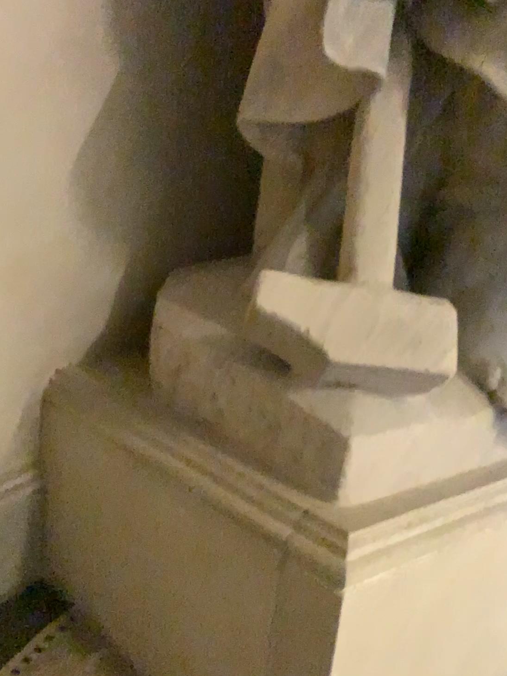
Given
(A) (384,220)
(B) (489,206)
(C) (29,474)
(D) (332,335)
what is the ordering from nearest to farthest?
(D) (332,335), (A) (384,220), (B) (489,206), (C) (29,474)

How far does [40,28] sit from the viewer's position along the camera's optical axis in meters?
1.56

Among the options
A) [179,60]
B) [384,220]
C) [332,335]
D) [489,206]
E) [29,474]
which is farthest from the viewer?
[179,60]

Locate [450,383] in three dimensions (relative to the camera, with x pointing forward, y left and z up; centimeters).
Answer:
(139, -37, -9)

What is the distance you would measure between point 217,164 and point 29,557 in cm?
117

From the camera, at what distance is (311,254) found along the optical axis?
1.62 metres

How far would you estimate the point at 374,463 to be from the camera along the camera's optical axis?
124cm

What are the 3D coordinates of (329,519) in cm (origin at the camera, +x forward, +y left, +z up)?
(119, -12, -29)

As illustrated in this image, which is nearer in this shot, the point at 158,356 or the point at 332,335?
the point at 332,335

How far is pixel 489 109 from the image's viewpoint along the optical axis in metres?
1.40

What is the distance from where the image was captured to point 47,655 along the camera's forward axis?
1.55 meters

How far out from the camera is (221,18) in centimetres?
203

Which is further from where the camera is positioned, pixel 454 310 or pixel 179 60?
pixel 179 60

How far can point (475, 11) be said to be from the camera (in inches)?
52.6

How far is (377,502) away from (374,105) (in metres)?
0.71

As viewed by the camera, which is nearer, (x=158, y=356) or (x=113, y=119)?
(x=158, y=356)

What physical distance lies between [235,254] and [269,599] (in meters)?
1.20

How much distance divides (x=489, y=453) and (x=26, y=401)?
1.04m

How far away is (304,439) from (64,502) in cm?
74

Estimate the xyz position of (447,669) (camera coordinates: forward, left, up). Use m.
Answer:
(1.41, -0.37, -0.64)

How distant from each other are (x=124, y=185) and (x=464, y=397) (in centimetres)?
99

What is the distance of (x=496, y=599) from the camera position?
149 centimetres

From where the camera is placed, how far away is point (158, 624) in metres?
1.47
